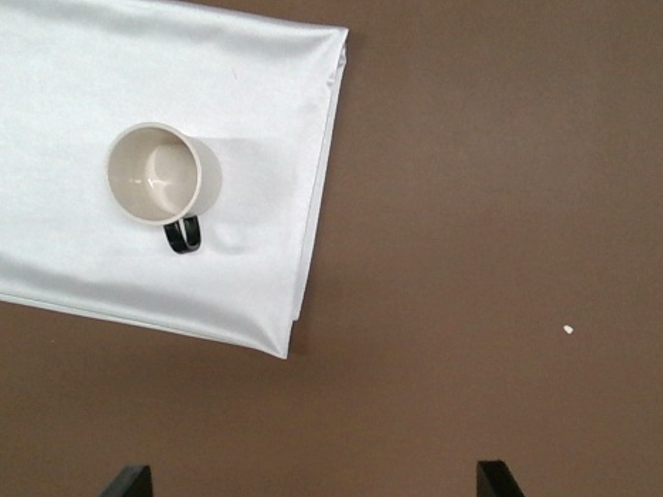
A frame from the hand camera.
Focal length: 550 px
If this photo were rotated a quarter turn anticlockwise, which part would the cup end up in, top or bottom?
Answer: Bottom.
To slip past the white cloth at pixel column 23, row 73 without contact, should the gripper travel along the left or right part of the frame?
Answer: Right.
